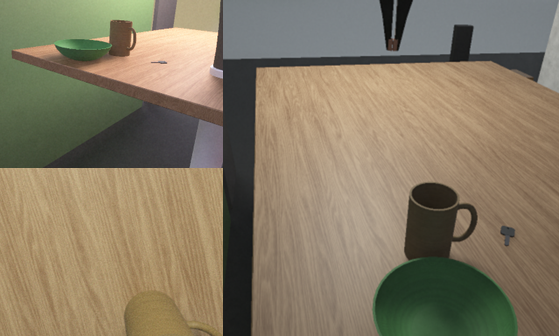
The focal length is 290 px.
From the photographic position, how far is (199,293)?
0.399 m

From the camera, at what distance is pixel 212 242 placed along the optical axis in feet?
1.256

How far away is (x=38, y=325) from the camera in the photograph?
0.404 m

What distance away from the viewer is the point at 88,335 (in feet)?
1.343

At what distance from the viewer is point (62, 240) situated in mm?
377

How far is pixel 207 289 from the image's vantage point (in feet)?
1.306

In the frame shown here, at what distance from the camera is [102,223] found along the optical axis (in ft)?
1.224
